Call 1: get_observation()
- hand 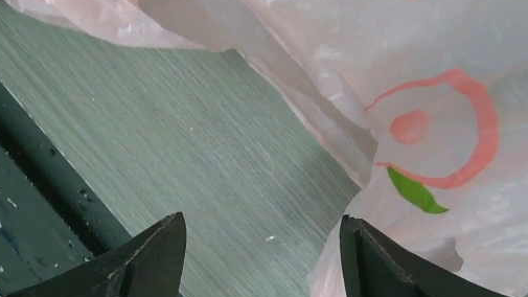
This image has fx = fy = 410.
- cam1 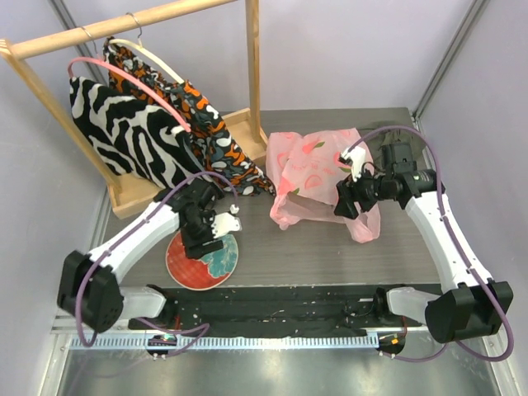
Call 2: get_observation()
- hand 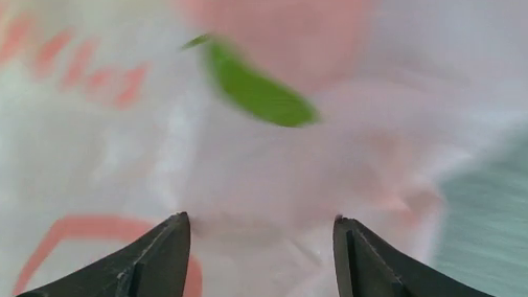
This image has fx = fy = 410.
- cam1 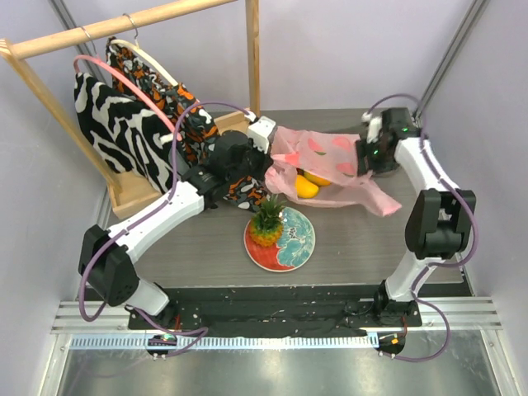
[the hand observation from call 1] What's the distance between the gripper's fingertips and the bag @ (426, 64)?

Roughly 4.1 inches.

